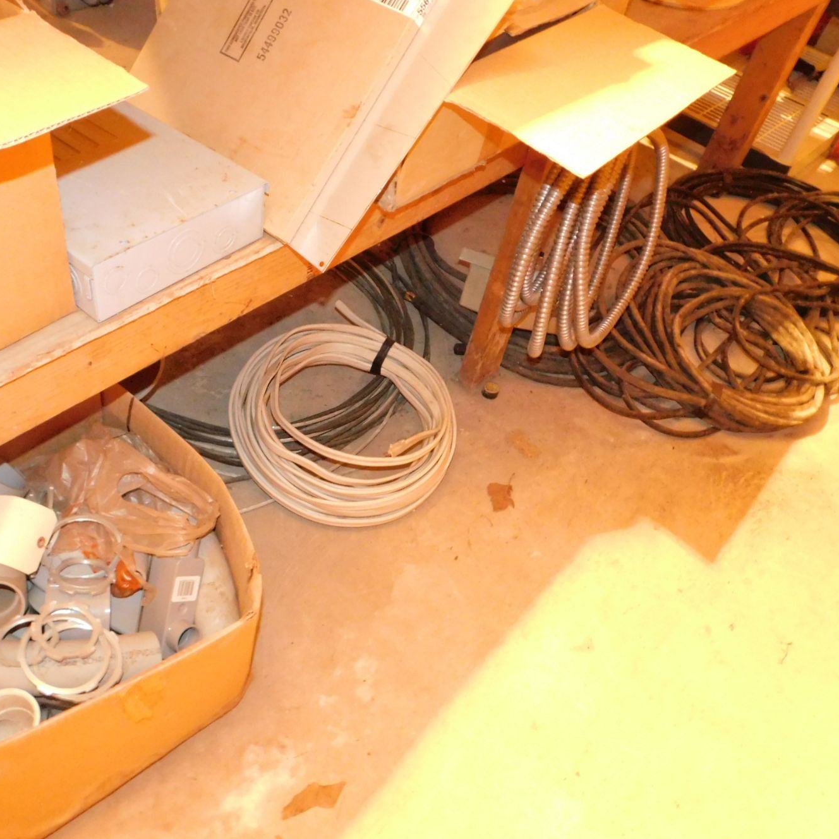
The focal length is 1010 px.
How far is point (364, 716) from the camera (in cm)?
155.4
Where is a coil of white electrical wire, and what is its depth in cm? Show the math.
Location: (335, 467)
Edge pixels: (234, 385), (447, 469)
Apparent span = √((447 - 234)² + (469 - 385)²) = 229 px
Physical span ≈ 40.3 cm
Depth = focal length · physical span / apparent span = 1010 · 40.3 / 229 = 177.7 cm
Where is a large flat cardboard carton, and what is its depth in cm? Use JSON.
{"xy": [412, 97], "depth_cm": 124.1}
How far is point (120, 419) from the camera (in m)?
1.608
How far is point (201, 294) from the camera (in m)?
1.261
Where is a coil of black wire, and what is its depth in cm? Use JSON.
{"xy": [748, 306], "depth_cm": 210.8}
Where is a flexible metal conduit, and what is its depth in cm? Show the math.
Location: (577, 250)
Edge pixels: (529, 354), (654, 131)
Apparent span = √((654 - 529)² + (354 - 131)²) = 256 px
Physical span ≈ 40.9 cm
Depth = focal length · physical span / apparent span = 1010 · 40.9 / 256 = 161.4 cm
